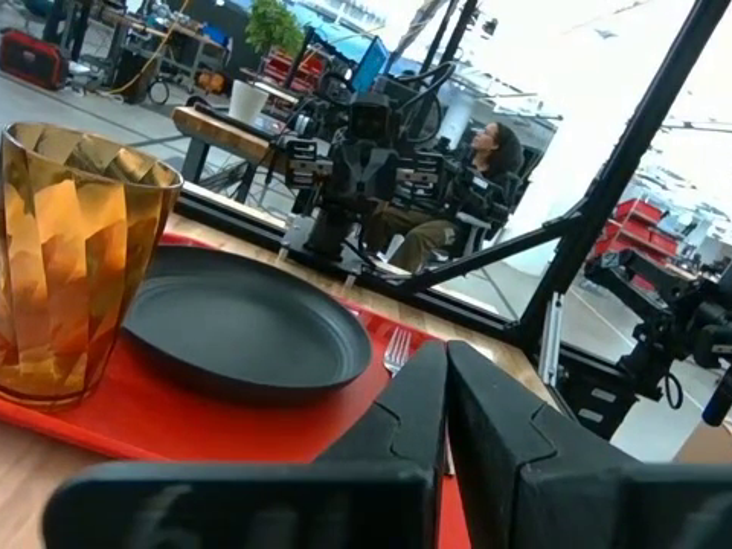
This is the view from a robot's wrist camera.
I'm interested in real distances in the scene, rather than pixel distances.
Question: Tell me the distance between the point at (131, 199) and the point at (80, 51).
Answer: It's about 597.4 centimeters.

Question: Does the gap between the lens and the point at (101, 343) exceed 20 centimeters?
Answer: Yes

Question: Tell me which of the point at (80, 51) and the point at (519, 491) sits nearer to the lens.
Answer: The point at (519, 491) is nearer.

Question: How far does the camera sit from the point at (131, 199)?
Answer: I'd say 27.9 centimeters.

Question: Find out if the point at (206, 336) is farther than 30 centimeters from the camera
Answer: Yes

